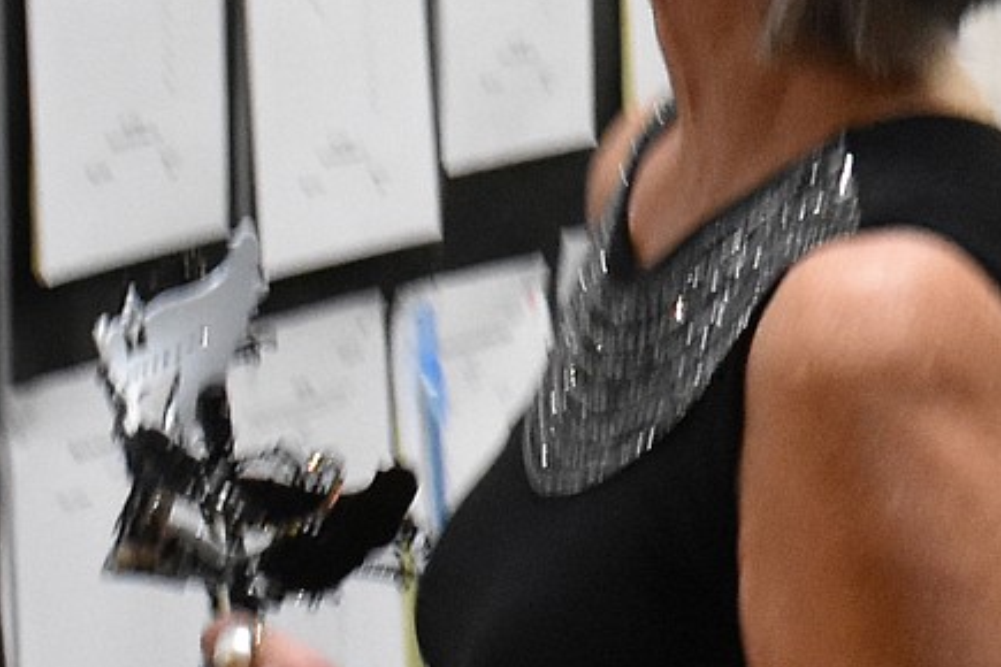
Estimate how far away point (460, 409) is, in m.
2.170
